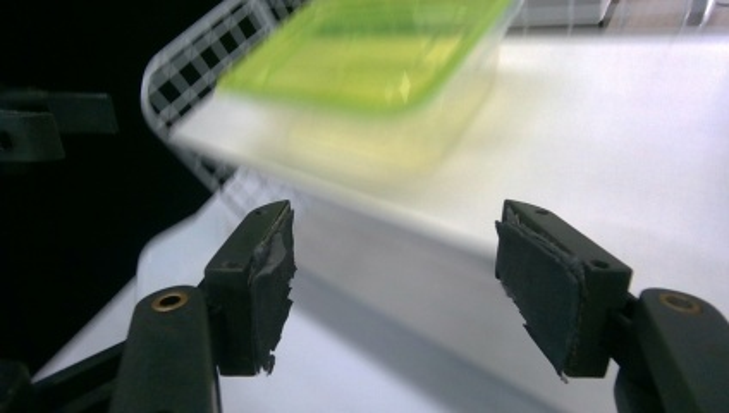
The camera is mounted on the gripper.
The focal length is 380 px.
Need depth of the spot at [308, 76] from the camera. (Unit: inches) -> The spot at [308, 76] appears at a camera distance of 8.0 inches.
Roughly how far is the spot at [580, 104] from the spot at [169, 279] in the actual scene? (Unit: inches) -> From the spot at [580, 104] to the spot at [169, 279] it is 20.9 inches.
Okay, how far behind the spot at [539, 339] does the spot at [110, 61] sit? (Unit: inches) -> The front-to-back separation from the spot at [539, 339] back to the spot at [110, 61] is 28.2 inches.
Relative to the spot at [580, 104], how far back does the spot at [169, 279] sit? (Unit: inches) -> The difference in camera distance, the spot at [169, 279] minus the spot at [580, 104], is 13.3 inches.
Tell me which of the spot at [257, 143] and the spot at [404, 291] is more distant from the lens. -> In terms of distance to the camera, between the spot at [257, 143] and the spot at [404, 291] the larger belongs to the spot at [404, 291].
